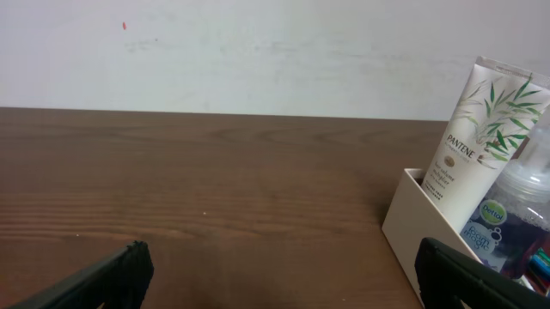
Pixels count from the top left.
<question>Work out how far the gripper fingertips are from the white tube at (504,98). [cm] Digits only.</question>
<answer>22.4</answer>
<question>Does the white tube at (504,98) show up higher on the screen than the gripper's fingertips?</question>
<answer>yes</answer>
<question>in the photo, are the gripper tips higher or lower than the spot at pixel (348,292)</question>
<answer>higher</answer>
